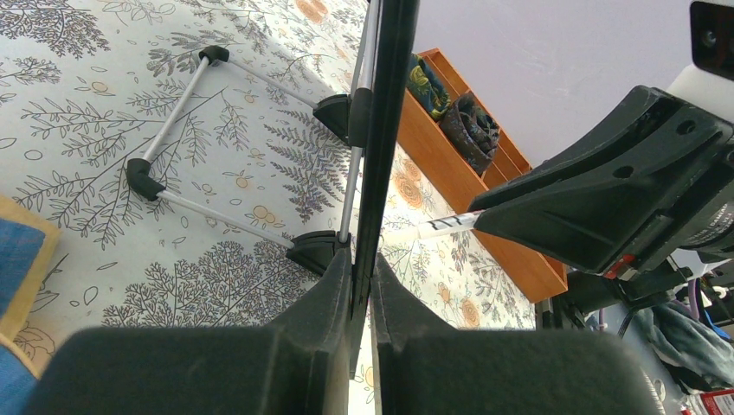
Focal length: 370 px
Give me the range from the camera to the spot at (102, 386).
3.1 cm
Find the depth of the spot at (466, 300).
38.4 cm
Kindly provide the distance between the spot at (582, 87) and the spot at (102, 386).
81.8 cm
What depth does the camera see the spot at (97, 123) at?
21.0 cm
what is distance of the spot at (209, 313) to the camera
20.0 cm
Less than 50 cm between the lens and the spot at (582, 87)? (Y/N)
N
